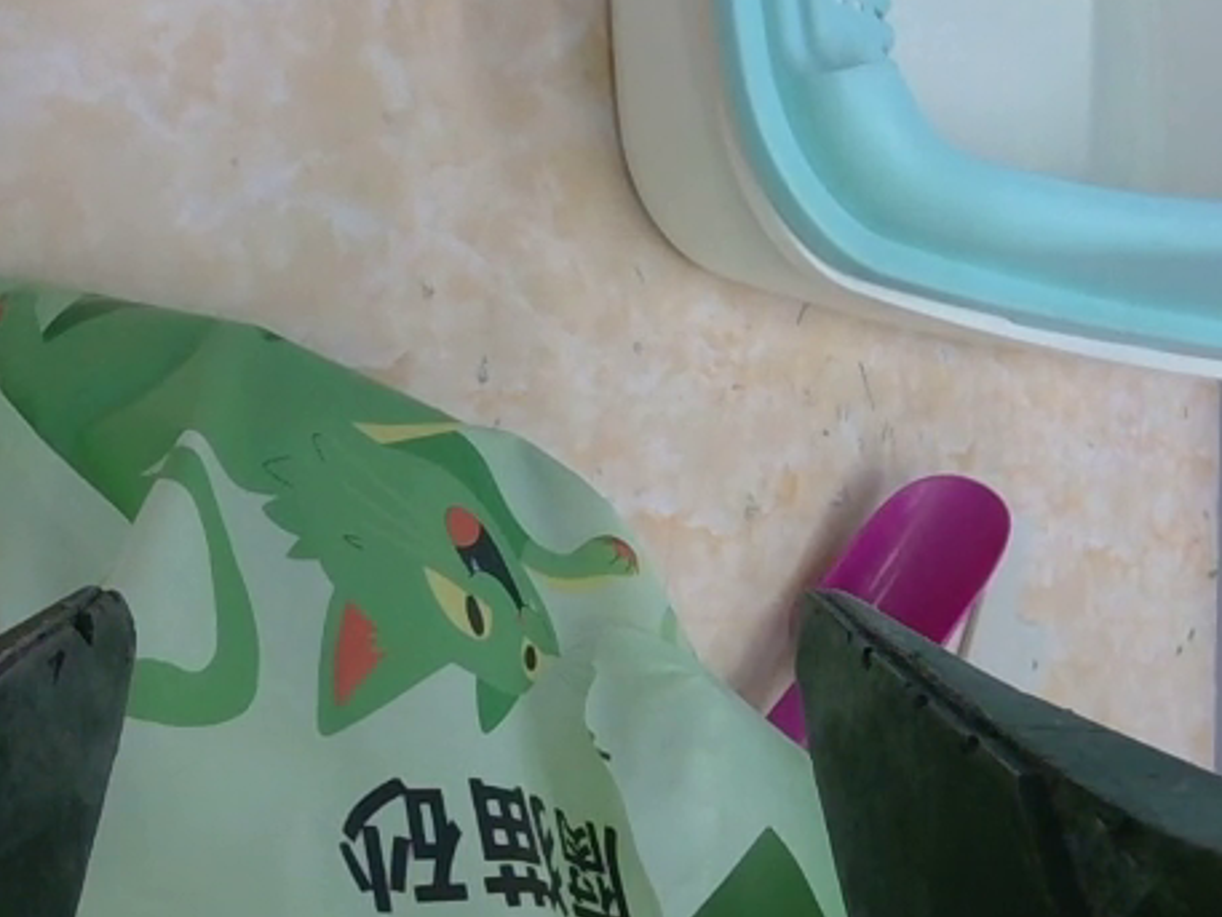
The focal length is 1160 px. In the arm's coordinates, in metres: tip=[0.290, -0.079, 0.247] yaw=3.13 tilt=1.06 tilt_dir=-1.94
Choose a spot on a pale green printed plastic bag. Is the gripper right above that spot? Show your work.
Pale green printed plastic bag: at (453, 784)
Where the gripper would land: (205, 602)
Error right in the image: about 0.050 m
Error up in the image: about -0.038 m
Image right, in the arm's axes = (cos(yaw), sin(yaw)) = (cos(3.13), sin(3.13)) = (-1.000, 0.012)
Image up, in the arm's axes = (-sin(yaw), cos(yaw)) = (-0.012, -1.000)
Move = error right * image right + error up * image up = 0.050 * (-1.000, 0.012) + (-0.038) * (-0.012, -1.000) = (-0.050, 0.039) m
New position = tip + move = (0.290, -0.079) + (-0.050, 0.039) = (0.240, -0.040) m
Distance to move = sqrt((-0.050)^2 + 0.039^2) = 0.063 m
Lined up (within 0.02 m)? 0.063 >= 0.02, so no
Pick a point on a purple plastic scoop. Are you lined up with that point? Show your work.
Purple plastic scoop: at (918, 562)
Where the gripper would land: (205, 602)
Error right in the image: about 0.369 m
Error up in the image: about 0.010 m
Image right, in the arm's axes = (cos(yaw), sin(yaw)) = (cos(3.13), sin(3.13)) = (-1.000, 0.012)
Image up, in the arm's axes = (-sin(yaw), cos(yaw)) = (-0.012, -1.000)
Move = error right * image right + error up * image up = 0.369 * (-1.000, 0.012) + 0.010 * (-0.012, -1.000) = (-0.369, -0.006) m
New position = tip + move = (0.290, -0.079) + (-0.369, -0.006) = (-0.079, -0.085) m
Distance to move = sqrt((-0.369)^2 + (-0.006)^2) = 0.369 m
Lined up (within 0.02 m)? 0.369 >= 0.02, so no
